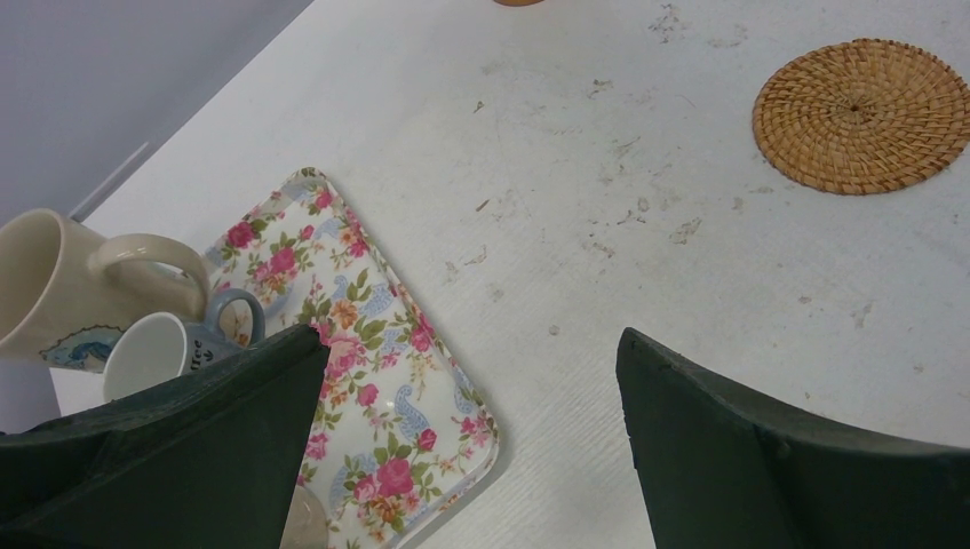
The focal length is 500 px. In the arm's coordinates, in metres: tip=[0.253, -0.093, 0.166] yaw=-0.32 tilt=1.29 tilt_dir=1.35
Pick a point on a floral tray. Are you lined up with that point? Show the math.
Floral tray: at (402, 445)
Going straight down, the gripper lands at: (564, 409)
Offset right in the image: about -0.105 m
Offset up in the image: about -0.020 m
Image right, in the arm's axes = (cos(yaw), sin(yaw)) = (cos(-0.32), sin(-0.32)) = (0.949, -0.315)
Image up, in the arm's axes = (-sin(yaw), cos(yaw)) = (0.315, 0.949)
Move = offset right * image right + offset up * image up = -0.105 * (0.949, -0.315) + (-0.020) * (0.315, 0.949) = (-0.106, 0.014) m
New position = tip + move = (0.253, -0.093) + (-0.106, 0.014) = (0.147, -0.079) m
Length of the move = sqrt((-0.106)^2 + 0.014^2) = 0.107 m
Lined up (within 0.02 m)? 0.107 >= 0.02, so no
